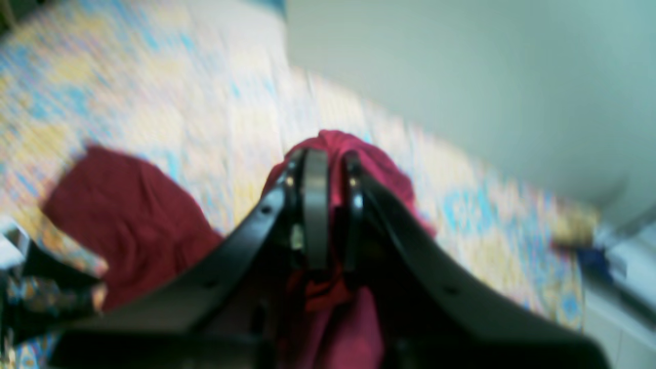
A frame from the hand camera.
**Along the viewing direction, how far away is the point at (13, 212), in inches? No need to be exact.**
16 in.

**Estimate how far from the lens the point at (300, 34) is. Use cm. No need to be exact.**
57 cm.

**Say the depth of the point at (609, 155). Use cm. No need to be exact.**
44 cm.

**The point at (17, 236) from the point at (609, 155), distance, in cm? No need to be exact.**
88 cm.

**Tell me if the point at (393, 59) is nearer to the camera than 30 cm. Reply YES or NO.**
NO.

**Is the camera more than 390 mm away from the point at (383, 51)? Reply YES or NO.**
YES.

